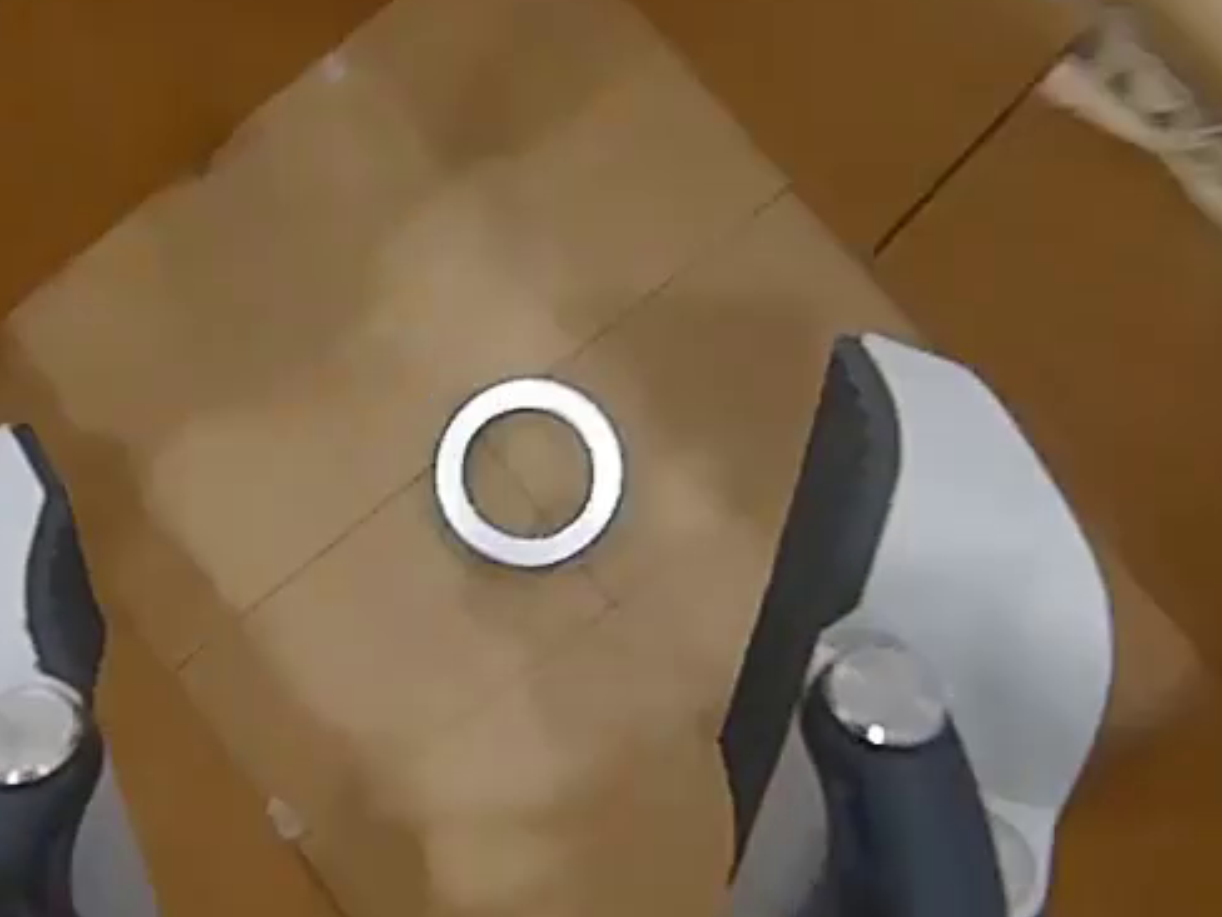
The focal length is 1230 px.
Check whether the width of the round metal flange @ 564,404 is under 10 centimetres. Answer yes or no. Yes.
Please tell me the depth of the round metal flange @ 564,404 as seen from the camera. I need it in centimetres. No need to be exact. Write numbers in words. Thirty-four centimetres.
